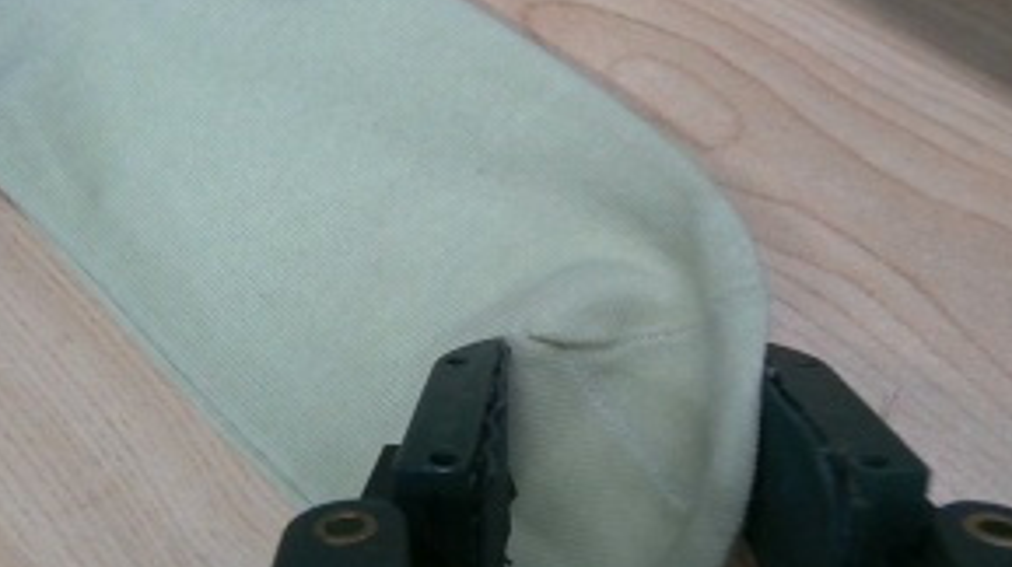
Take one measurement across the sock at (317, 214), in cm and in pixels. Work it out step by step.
Real span ≈ 7.5 cm
Opposite edges: (185, 387), (475, 10)
Apparent span = √((475 - 185)² + (387 - 10)²) = 476 px
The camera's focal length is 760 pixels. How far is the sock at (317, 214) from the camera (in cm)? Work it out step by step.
Depth = focal length · real span / apparent span = 760 · 7.5 / 476 = 12.0 cm
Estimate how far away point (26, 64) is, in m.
0.141
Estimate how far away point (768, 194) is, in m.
0.120
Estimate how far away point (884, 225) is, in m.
0.117
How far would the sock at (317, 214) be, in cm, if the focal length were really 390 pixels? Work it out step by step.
Depth = focal length · real span / apparent span = 390 · 7.5 / 476 = 6.1 cm
